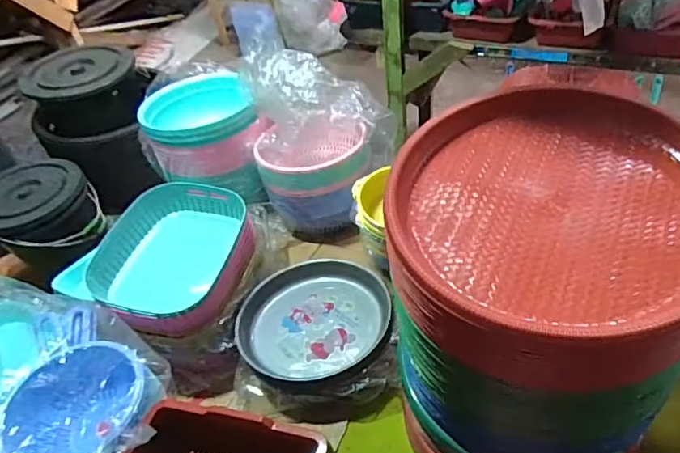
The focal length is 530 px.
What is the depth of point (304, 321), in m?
1.037
